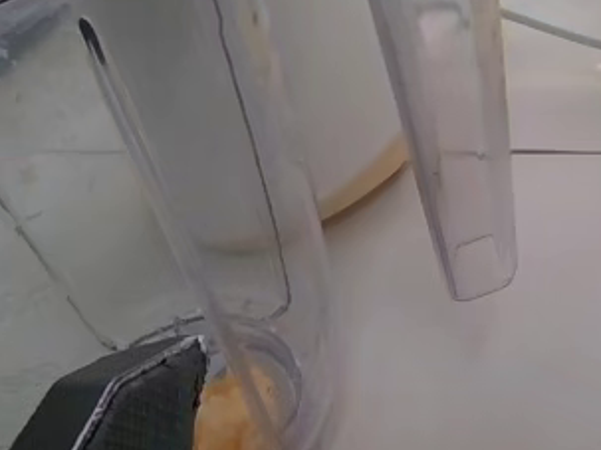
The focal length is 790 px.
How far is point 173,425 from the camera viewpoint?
0.088 m

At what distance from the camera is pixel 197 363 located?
97 millimetres

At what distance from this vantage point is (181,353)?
0.307ft

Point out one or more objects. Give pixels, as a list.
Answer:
- jar [44,179]

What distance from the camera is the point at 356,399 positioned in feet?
0.794
